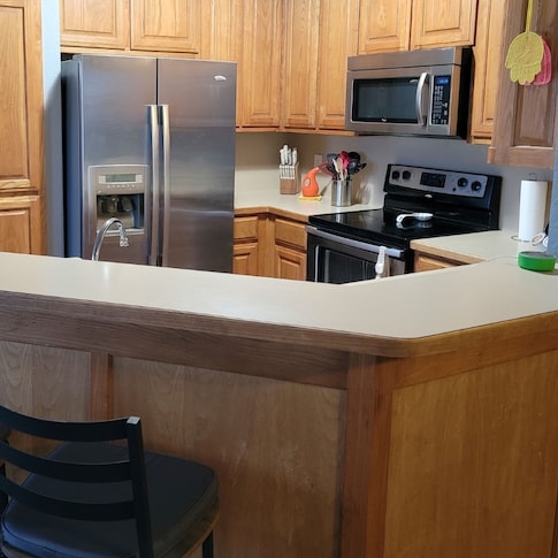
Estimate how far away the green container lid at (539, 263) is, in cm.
173.4
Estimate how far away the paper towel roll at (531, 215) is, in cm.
279.5
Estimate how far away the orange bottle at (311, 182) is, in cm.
426.6
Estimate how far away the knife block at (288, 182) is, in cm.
451.2
